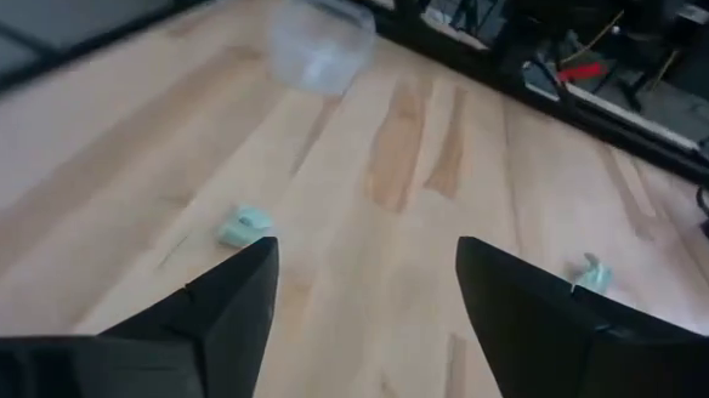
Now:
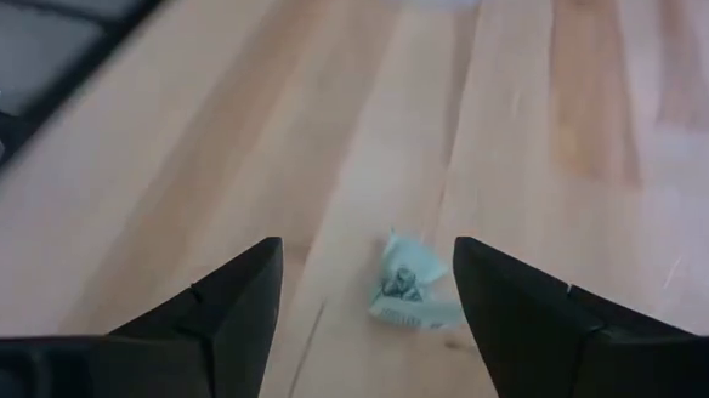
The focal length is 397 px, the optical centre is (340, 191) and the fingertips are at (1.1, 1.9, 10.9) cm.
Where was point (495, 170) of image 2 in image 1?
[320, 186]
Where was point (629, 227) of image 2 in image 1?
[387, 233]
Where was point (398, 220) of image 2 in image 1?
[251, 197]
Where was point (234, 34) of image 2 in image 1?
[168, 75]
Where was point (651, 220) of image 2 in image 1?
[401, 232]
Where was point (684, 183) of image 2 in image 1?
[426, 218]
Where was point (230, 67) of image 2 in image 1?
[159, 94]
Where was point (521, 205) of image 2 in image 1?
[328, 207]
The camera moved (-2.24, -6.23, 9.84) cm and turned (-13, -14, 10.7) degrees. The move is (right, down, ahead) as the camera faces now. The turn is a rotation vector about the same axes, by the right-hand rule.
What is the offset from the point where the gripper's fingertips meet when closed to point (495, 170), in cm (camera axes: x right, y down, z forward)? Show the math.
Match in image 1: (320, 186)
Lens distortion: small
Without the rotation = (320, 186) rotated by (13, 14, -10.7) degrees = (409, 88)
Shift in x = 409 - 495 = -86 px
Pixels from centre = 409 - 340 = 69 px
Depth = (focal length · move right - pixels from centre · move ahead) / shift = (397 · (-2.24) - 69 · 9.84) / (-86) = (-889.28 - 678.96) / (-86) = -1568.24 / (-86) = 18.2 cm
Right of the camera = (x - centre x) · depth / focal length = (495 - 340) · 18.2 / 397 = 7.1 cm
Down from the camera = (y - centre y) · depth / focal length = (170 - 191) · 18.2 / 397 = -1.0 cm
Offset = (right, down, depth) - fingertips = (7.1, -1.0, 18.2) - (1.1, 1.9, 10.9) = (6.0, -2.9, 7.3) cm
Is that point where the fingertips would close? no
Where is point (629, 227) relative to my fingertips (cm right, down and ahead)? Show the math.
Match in image 1: (387, 233)
Lens distortion: small
Without the rotation = (387, 233) rotated by (13, 14, -10.7) degrees = (490, 123)
Shift in x = 490 - 629 = -139 px
Pixels from centre = 490 - 340 = 150 px
Depth = (focal length · move right - pixels from centre · move ahead) / shift = (397 · (-2.24) - 150 · 9.84) / (-139) = (-889.28 - 1476) / (-139) = -2365.28 / (-139) = 17.0 cm
Right of the camera ≈ 12.5 cm
Down from the camera ≈ 1.6 cm
Offset = (right, down, depth) - fingertips = (12.5, 1.6, 17.0) - (1.1, 1.9, 10.9) = (11.4, -0.3, 6.1) cm
Is that point where the fingertips would close? no
